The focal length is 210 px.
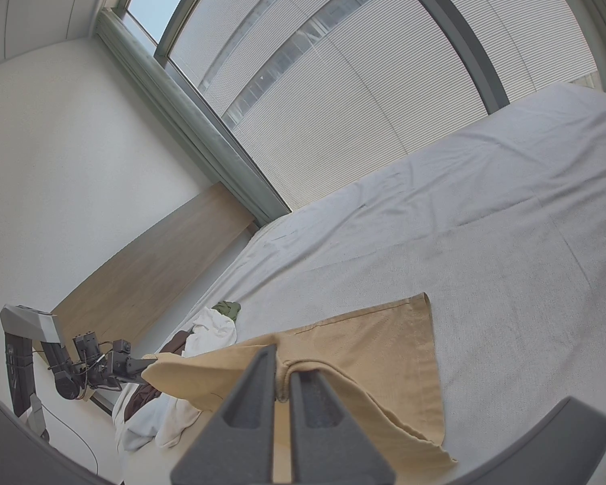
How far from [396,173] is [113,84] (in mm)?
2056

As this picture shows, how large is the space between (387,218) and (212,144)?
118.5 cm

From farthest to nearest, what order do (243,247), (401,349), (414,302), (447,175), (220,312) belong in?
(243,247) → (220,312) → (447,175) → (414,302) → (401,349)

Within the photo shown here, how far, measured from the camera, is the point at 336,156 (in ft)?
3.84

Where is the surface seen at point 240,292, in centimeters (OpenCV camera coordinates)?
(-23.8, 19.4, 77.3)

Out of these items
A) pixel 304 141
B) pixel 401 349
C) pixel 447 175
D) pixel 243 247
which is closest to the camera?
pixel 401 349

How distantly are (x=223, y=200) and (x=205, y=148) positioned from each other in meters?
0.38

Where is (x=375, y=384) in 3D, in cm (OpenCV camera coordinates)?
(9.1, 17.0, 22.0)

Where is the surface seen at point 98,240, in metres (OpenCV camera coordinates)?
(-1.067, -0.006, 0.786)

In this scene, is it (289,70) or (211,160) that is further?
(211,160)

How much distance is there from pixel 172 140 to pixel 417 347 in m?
1.76

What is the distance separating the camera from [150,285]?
0.89 metres

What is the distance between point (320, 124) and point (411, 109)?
1.614ft

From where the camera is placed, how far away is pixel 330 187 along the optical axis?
129.8 centimetres

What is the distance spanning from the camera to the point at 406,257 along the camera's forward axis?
0.40 meters

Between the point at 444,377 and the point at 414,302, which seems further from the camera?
the point at 414,302

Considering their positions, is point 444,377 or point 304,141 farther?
point 304,141

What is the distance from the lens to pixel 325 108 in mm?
1027

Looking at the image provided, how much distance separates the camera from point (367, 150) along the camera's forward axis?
108.1 centimetres

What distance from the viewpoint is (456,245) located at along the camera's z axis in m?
0.33

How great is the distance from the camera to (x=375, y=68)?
0.81m

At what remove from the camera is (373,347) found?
0.873 feet

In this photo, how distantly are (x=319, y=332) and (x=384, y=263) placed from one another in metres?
0.19
